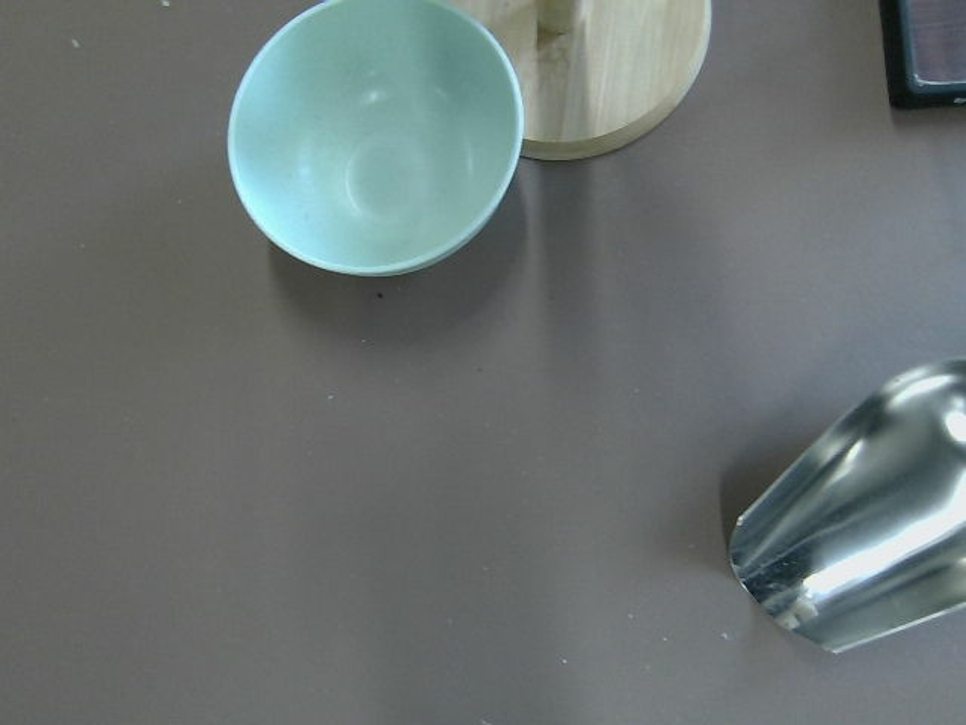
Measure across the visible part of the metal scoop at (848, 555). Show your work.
Physical size ≈ 10.5 cm
Edges: (848, 413), (848, 647)
Apparent size = 647 - 413 = 234 px
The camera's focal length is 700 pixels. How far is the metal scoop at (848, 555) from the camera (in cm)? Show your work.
Distance from the camera = focal length × physical size / apparent size = 700 × 10.5 / 234 = 31.4 cm
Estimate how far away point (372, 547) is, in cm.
34.6
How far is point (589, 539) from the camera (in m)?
0.336
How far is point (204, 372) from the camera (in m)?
0.365
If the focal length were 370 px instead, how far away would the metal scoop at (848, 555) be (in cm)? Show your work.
Distance from the camera = focal length × physical size / apparent size = 370 × 10.5 / 234 = 16.6 cm
